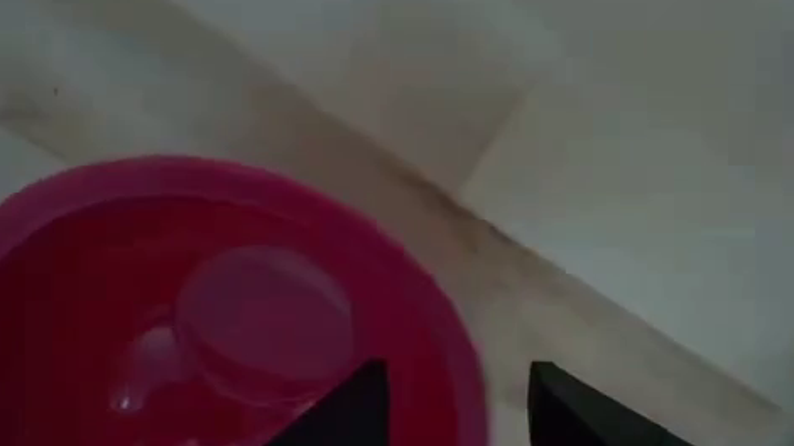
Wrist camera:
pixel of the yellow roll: yellow roll not visible
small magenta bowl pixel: (184, 347)
